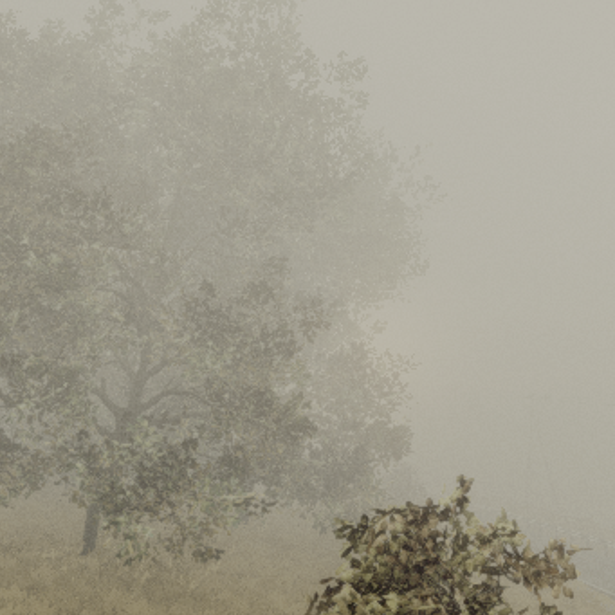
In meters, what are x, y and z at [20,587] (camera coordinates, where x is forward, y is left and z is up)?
(13.53, 5.98, -5.79)

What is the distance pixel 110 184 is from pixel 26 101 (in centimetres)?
306

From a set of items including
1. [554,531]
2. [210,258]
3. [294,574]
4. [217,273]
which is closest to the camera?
[294,574]

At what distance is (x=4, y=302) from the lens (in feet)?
46.6

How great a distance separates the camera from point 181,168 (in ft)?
56.6

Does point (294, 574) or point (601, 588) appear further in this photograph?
point (601, 588)

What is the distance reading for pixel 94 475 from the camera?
572 inches

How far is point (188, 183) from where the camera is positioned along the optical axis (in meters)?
17.1

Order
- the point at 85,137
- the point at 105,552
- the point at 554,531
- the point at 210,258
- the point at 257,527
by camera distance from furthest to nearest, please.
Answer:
the point at 554,531, the point at 257,527, the point at 210,258, the point at 105,552, the point at 85,137

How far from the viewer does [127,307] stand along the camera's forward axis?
1673 cm

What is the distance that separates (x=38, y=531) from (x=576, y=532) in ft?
109

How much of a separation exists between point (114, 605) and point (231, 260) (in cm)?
1230

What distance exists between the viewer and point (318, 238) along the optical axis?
26.6 m

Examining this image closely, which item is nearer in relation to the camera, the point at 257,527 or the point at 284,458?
the point at 284,458

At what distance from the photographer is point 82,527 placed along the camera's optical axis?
2101 centimetres

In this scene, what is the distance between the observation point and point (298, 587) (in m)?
16.5

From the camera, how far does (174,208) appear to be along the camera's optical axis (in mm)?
19507

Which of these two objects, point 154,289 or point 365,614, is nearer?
point 365,614

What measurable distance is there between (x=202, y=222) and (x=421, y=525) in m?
17.9

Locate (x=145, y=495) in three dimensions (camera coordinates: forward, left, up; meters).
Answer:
(13.64, 3.50, -4.03)

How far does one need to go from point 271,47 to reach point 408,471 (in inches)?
1231

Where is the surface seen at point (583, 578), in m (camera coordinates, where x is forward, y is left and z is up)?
(25.21, -12.04, -11.51)

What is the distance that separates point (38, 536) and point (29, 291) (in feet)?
28.6
